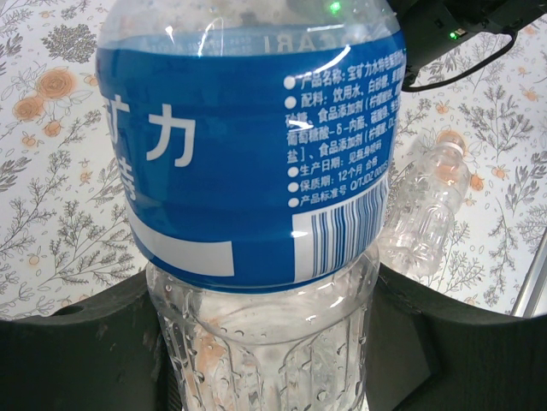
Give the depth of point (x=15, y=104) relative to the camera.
37.4 centimeters
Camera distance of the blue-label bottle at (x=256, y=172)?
5.5 centimeters
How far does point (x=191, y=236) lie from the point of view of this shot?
6.2 centimeters
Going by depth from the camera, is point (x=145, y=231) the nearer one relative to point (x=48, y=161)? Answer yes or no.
yes
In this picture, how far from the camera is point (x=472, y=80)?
45.6 centimeters
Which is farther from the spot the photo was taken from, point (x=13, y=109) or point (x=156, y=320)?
point (x=13, y=109)
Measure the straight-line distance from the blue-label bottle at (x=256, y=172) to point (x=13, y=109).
44.0 centimeters
